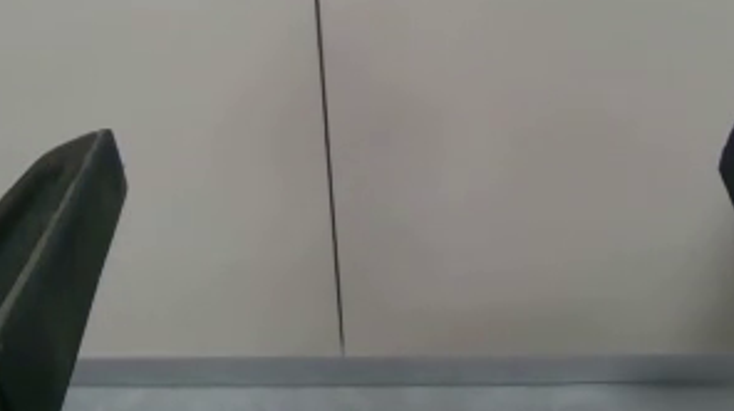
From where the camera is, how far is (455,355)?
79.4 centimetres

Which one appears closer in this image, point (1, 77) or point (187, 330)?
point (1, 77)

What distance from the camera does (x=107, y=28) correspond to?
573 mm

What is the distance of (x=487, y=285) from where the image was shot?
732 mm

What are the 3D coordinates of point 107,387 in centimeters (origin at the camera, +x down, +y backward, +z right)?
(19.9, -89.3, -28.2)

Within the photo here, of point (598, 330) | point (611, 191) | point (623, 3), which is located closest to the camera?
point (623, 3)

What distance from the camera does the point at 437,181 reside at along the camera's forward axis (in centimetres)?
65.7

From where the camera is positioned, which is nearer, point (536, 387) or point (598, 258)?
point (598, 258)

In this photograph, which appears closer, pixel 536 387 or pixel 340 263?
pixel 340 263

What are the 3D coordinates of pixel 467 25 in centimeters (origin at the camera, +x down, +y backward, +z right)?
(-12.6, -56.7, 7.1)

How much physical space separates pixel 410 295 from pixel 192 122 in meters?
0.255

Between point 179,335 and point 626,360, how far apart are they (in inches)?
18.00

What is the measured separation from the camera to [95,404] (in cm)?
87.5

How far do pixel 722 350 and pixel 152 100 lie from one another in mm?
573

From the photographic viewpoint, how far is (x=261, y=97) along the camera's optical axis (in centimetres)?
60.7

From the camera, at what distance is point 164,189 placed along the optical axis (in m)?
0.665

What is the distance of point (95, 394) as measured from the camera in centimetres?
88.6

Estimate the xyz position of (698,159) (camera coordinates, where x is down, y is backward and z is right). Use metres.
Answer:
(-0.036, -0.638, 0.262)

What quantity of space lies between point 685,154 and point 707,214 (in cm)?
7.0

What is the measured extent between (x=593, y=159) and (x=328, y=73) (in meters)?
0.220

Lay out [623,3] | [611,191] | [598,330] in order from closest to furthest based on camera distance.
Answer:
[623,3]
[611,191]
[598,330]

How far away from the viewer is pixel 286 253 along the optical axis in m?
0.710

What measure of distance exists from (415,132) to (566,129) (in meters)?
0.116
